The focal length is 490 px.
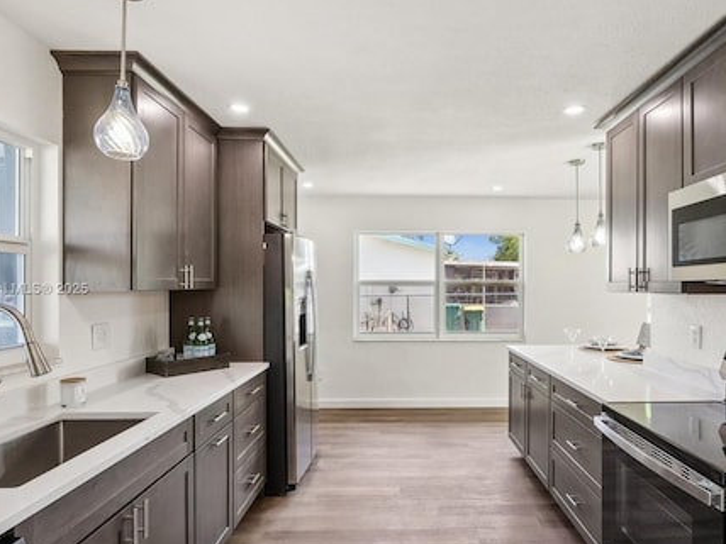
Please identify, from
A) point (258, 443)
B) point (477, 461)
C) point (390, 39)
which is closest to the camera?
point (390, 39)

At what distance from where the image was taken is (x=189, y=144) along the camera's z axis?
2.99 meters

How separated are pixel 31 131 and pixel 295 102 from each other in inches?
48.4

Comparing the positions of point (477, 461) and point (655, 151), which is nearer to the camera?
point (655, 151)

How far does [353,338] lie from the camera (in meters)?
5.65

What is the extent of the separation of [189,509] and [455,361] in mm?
3879

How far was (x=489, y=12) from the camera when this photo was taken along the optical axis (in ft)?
6.07

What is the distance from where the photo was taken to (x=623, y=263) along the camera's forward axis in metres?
2.69

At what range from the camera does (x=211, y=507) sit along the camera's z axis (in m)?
2.38

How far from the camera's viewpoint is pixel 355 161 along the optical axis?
4.15 meters

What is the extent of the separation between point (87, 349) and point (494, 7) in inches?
93.5

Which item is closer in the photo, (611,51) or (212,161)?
(611,51)

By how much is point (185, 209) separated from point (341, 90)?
3.65 ft

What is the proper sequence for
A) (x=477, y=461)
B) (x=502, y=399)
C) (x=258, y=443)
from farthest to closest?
(x=502, y=399)
(x=477, y=461)
(x=258, y=443)

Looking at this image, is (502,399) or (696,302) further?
(502,399)

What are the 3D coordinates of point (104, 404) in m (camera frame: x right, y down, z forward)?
(-1.10, 0.57, 2.24)

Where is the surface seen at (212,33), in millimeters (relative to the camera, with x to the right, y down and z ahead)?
(-598, -972, 2132)

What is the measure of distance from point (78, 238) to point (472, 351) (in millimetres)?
4196

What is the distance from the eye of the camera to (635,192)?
8.43 feet

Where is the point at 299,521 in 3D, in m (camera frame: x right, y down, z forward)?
(-0.37, 1.49, 2.95)

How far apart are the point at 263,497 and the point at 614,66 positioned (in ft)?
10.7

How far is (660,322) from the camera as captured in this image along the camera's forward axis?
2776 mm

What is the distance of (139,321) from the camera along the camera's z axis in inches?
118
